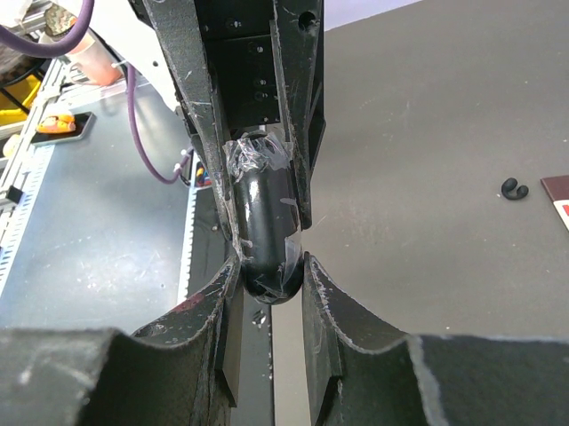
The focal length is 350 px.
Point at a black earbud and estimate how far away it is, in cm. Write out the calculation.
Position in the image: (510, 184)
Edge pixels: (503, 184), (523, 197)
Size in the image = √((523 − 503)² + (197 − 184)²) = 24 px
True size ≈ 2.6 cm
Depth = focal length × true size ÷ size in the image = 350 × 2.6 ÷ 24 = 37.9 cm
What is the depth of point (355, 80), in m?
0.560
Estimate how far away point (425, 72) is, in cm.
52.4
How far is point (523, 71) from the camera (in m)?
0.472
